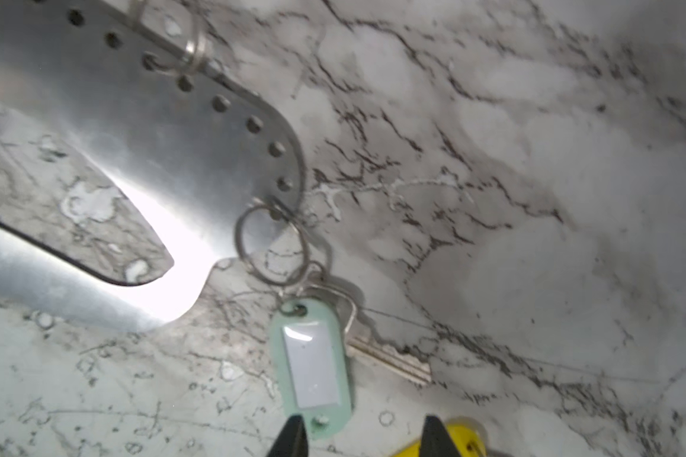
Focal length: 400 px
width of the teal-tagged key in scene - 2.2cm
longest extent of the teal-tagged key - 4.9cm
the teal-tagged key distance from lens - 12.4cm
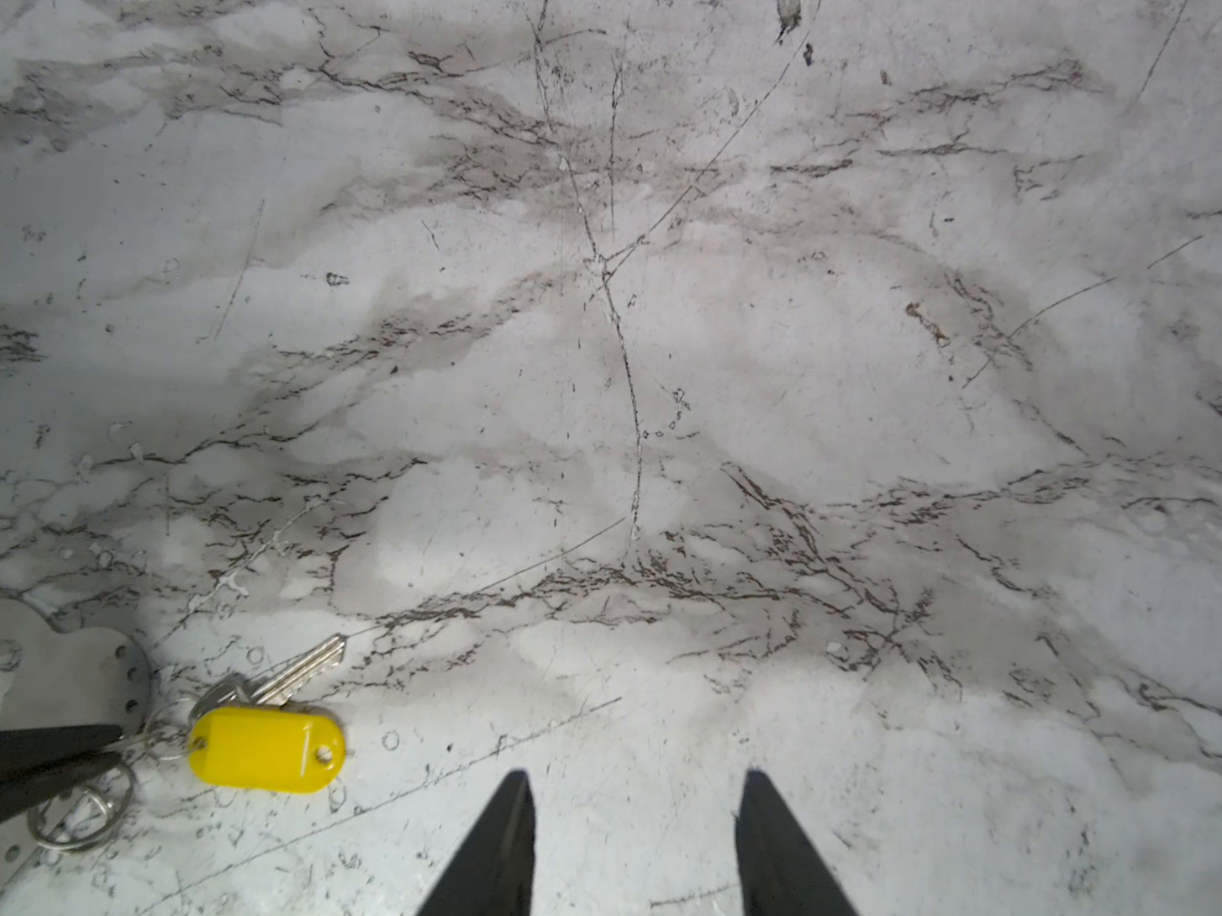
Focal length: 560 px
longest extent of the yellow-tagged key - 4.9cm
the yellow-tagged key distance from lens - 17.8cm
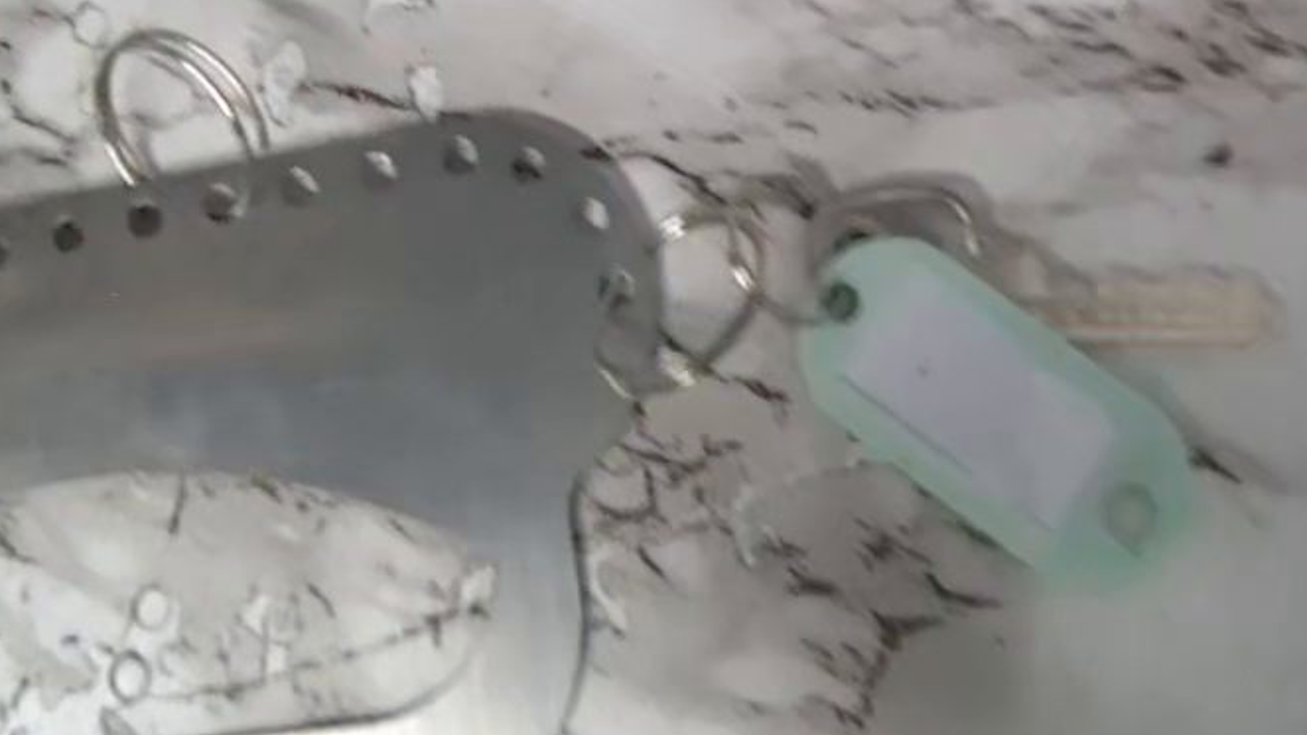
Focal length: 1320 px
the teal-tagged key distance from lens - 15.4cm
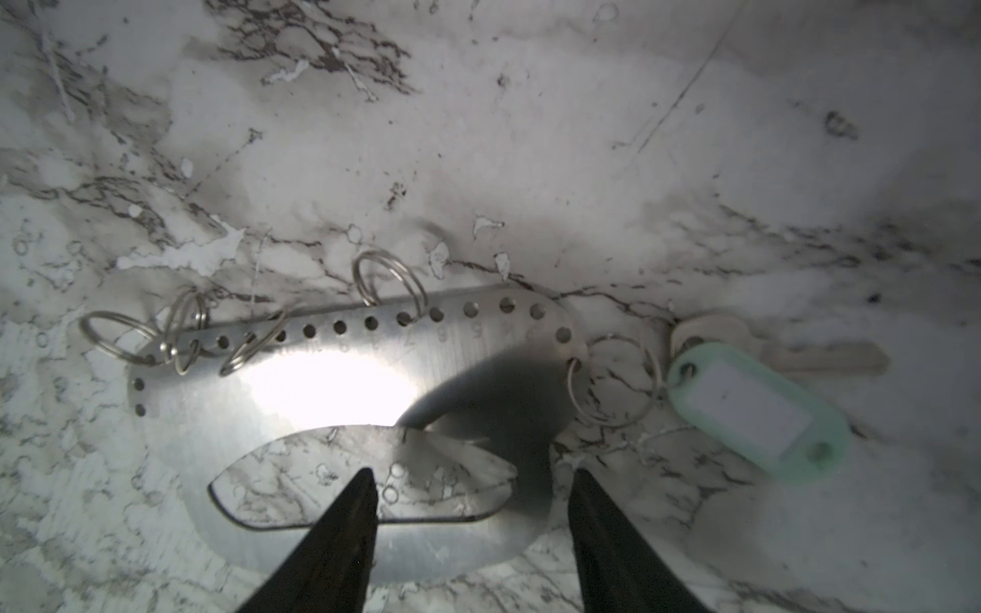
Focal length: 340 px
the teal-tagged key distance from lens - 9.3cm
